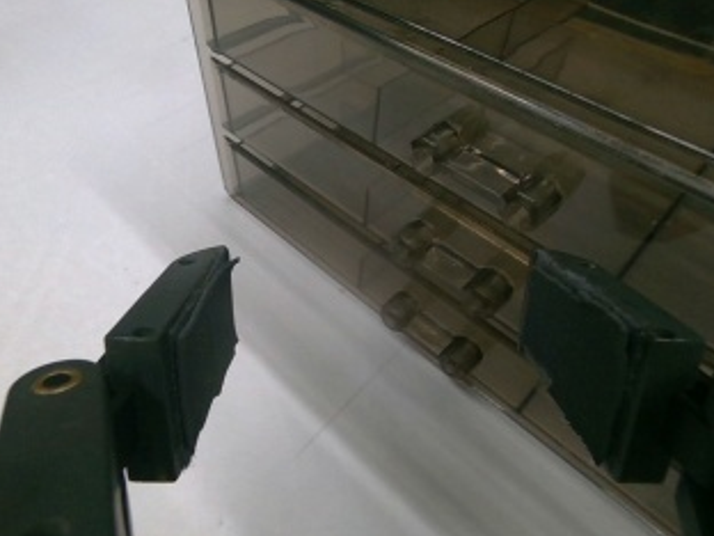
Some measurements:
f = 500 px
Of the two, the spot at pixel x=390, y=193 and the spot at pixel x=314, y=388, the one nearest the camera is the spot at pixel x=390, y=193.
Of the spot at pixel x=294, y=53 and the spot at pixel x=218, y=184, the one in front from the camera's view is the spot at pixel x=294, y=53.
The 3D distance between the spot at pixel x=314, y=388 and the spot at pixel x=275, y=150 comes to 9 centimetres.
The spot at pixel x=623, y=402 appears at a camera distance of 7 centimetres.
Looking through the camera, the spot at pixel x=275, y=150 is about 18 centimetres away.
